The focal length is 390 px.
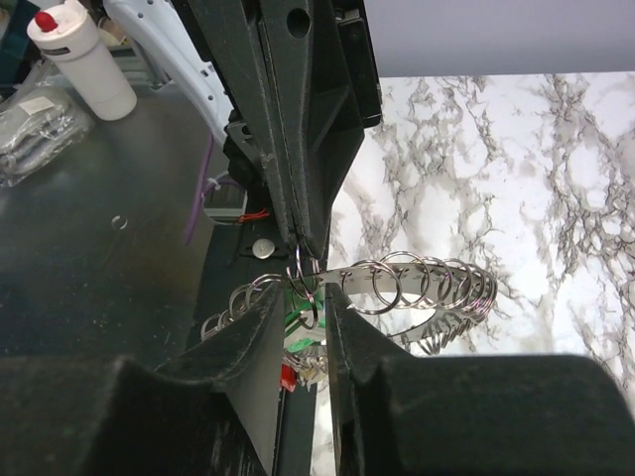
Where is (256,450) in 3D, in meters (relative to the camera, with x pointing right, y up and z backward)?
(-0.015, -0.050, -0.093)

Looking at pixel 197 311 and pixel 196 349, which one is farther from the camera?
pixel 197 311

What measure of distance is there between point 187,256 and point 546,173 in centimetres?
51.1

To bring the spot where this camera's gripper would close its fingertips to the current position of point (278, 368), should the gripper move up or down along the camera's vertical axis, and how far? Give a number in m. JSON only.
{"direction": "down", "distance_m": 0.025}

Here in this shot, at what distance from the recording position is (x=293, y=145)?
0.14m

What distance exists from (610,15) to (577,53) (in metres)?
0.06

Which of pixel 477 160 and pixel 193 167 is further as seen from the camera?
pixel 193 167

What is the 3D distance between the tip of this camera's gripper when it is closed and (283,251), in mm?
368

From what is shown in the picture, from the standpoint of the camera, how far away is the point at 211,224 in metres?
0.55

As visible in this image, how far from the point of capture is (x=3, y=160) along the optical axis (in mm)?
603

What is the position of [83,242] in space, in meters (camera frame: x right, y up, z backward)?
(-0.342, -0.003, -0.560)

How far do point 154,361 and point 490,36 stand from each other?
2.263 feet

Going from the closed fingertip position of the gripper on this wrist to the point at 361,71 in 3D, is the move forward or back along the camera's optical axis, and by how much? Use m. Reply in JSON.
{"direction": "forward", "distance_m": 0.023}

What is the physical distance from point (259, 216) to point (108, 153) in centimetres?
30.6

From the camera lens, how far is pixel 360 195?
0.55 m

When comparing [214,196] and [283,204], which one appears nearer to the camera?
[283,204]

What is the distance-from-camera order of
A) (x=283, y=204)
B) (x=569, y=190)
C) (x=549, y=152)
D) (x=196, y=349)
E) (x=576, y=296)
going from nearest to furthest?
1. (x=196, y=349)
2. (x=283, y=204)
3. (x=576, y=296)
4. (x=569, y=190)
5. (x=549, y=152)

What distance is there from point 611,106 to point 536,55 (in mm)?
147

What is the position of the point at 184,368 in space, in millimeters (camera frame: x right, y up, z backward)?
(-25, -24, -72)

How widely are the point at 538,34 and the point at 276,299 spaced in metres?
0.70

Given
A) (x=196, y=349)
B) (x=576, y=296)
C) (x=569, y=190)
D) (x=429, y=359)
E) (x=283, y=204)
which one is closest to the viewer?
(x=429, y=359)

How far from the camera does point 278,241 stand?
1.714 ft

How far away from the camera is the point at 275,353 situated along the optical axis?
0.423 feet

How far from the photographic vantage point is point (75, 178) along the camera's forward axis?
24.49 inches

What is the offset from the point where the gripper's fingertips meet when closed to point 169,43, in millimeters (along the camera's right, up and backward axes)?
(-153, 228, -259)

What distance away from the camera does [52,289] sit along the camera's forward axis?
52.8 centimetres

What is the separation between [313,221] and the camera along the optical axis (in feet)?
0.45
